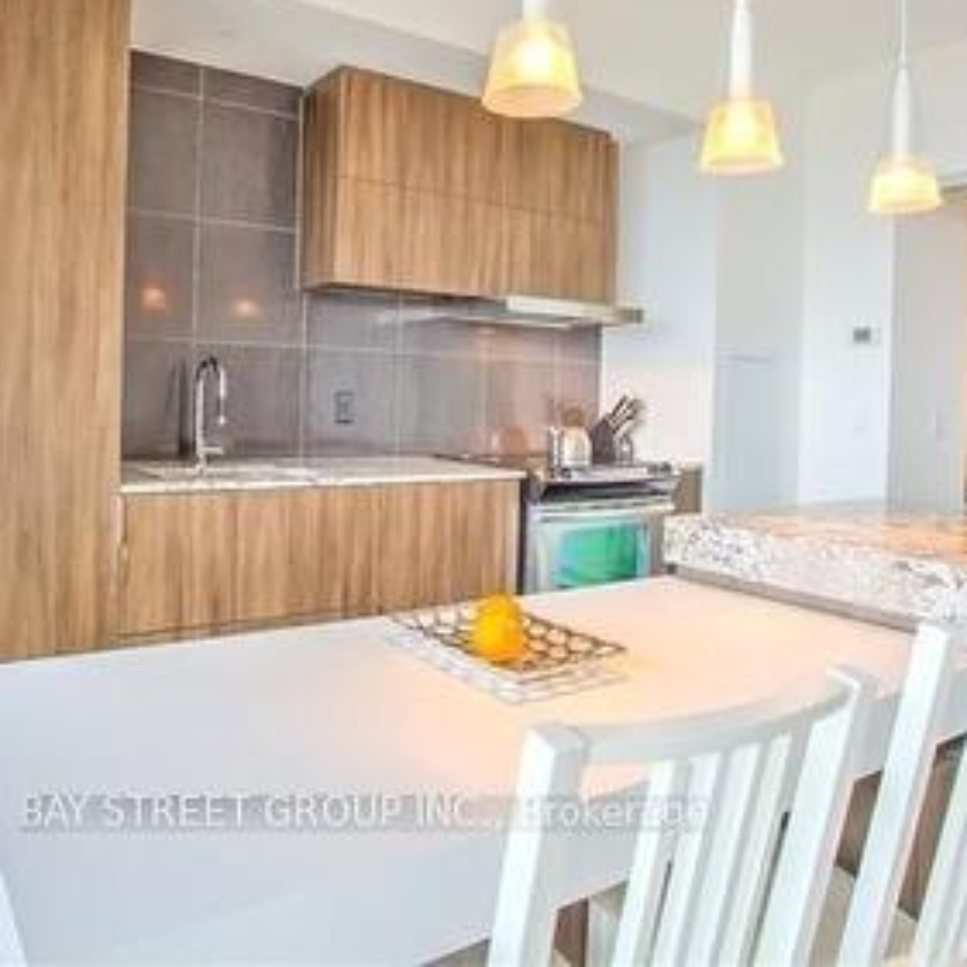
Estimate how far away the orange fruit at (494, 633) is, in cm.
128.9
